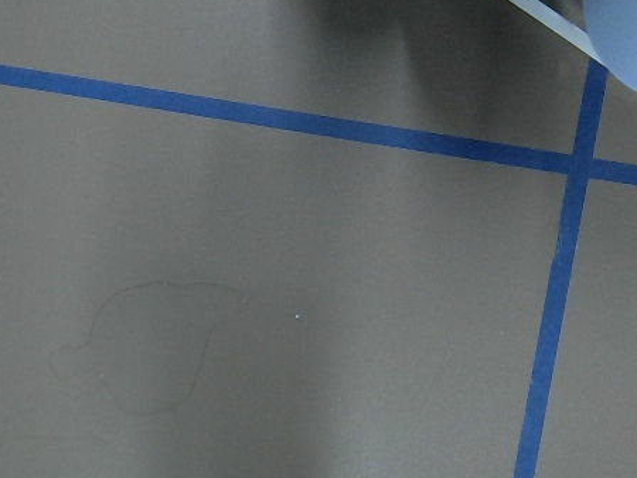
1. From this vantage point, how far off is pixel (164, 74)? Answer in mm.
It's roughly 337 millimetres from the lens.
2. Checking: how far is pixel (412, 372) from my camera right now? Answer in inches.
The camera is 13 inches from pixel (412, 372).
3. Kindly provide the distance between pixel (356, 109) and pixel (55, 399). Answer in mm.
Somewhere around 217 millimetres.
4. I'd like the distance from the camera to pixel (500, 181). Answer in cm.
About 33 centimetres from the camera.
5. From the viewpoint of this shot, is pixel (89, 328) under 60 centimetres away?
Yes
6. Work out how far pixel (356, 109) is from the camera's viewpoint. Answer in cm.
33 centimetres.
